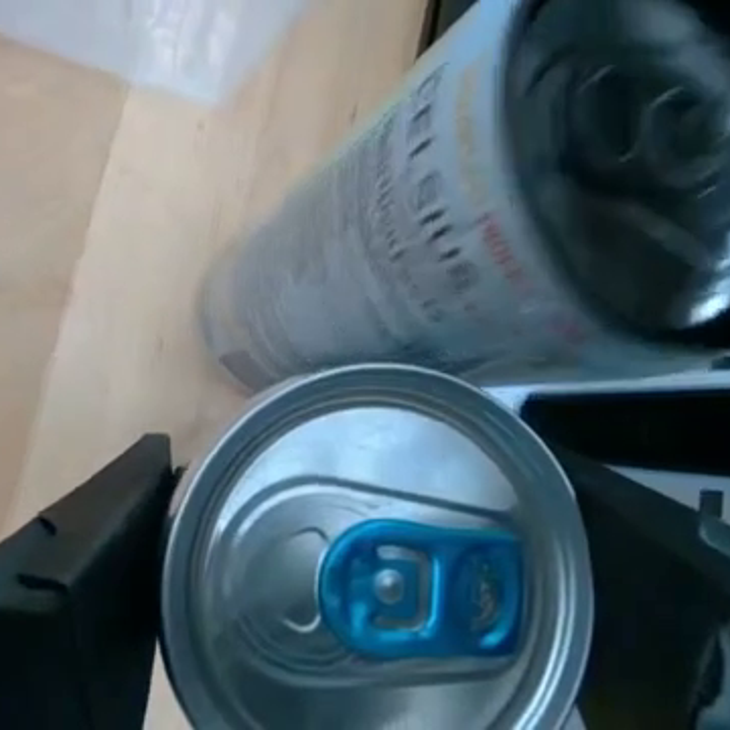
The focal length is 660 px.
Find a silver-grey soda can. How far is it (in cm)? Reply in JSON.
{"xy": [378, 591], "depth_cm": 8.1}
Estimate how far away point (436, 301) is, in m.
0.089
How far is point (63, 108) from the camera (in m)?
0.207
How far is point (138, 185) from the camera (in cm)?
21.2
